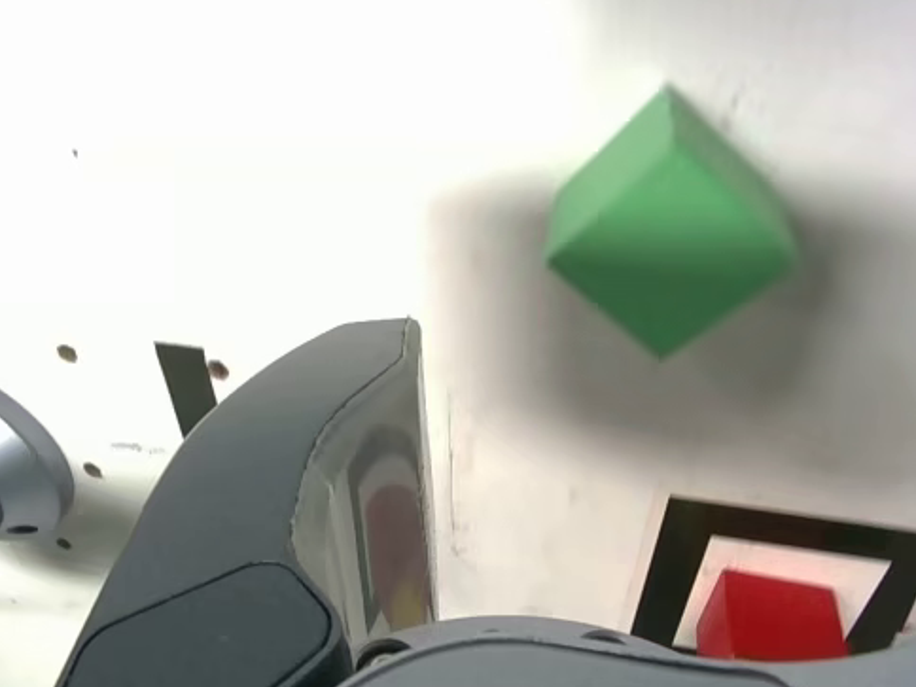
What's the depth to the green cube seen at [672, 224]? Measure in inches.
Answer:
approx. 6.3 in
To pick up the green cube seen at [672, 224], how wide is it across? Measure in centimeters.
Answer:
approx. 5.3 cm
